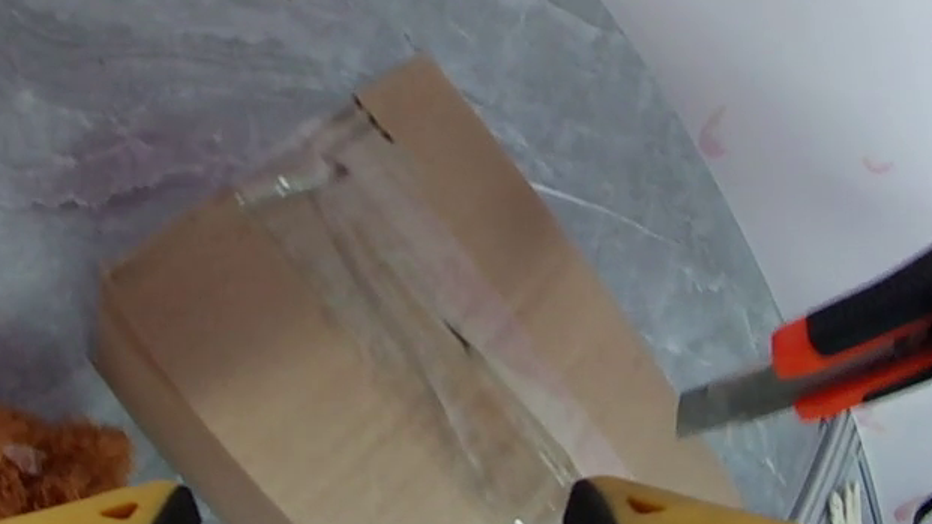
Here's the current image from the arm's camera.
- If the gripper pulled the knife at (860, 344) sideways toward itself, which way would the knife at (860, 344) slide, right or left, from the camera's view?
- Left.
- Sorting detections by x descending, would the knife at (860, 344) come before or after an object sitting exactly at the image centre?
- Before.
